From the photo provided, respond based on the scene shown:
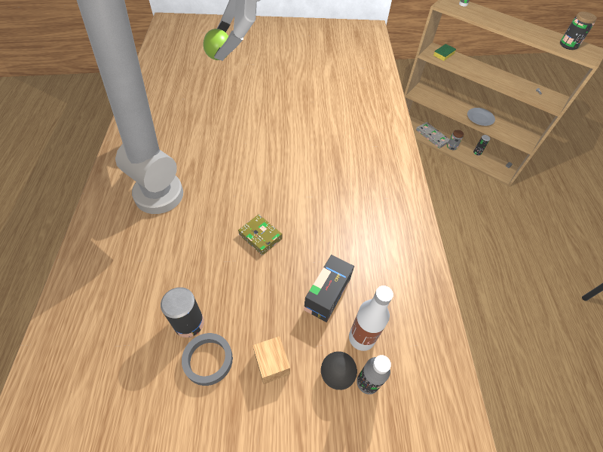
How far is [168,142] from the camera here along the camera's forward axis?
3.899 ft

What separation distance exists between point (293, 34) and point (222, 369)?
52.55 inches

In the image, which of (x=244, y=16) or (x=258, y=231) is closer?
(x=244, y=16)

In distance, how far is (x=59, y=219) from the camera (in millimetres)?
2105

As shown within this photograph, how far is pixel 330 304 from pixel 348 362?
125 millimetres

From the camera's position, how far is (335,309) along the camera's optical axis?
0.898 metres

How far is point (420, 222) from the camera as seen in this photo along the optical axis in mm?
1051

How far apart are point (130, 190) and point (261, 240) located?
1.357ft

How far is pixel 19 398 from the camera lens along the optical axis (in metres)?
0.764

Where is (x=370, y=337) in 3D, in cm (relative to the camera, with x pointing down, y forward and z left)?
(22.5, 77.4, -13.9)

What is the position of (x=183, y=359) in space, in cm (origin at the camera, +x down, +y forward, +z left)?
(27.6, 79.6, 24.4)

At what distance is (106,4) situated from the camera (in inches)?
25.49

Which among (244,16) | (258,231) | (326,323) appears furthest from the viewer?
(258,231)

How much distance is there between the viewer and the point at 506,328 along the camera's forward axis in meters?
1.853

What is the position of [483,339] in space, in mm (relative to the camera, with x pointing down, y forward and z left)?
(535, 1817, -858)

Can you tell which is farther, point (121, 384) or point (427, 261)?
point (427, 261)

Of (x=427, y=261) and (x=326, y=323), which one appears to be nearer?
(x=326, y=323)

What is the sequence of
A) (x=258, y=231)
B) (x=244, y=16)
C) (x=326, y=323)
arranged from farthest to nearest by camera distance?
(x=258, y=231) → (x=326, y=323) → (x=244, y=16)

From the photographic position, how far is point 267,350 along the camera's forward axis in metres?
0.784

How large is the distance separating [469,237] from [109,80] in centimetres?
194.5

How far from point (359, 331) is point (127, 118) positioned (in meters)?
0.656

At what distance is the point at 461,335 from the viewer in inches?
34.41

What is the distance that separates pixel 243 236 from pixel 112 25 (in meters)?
0.520
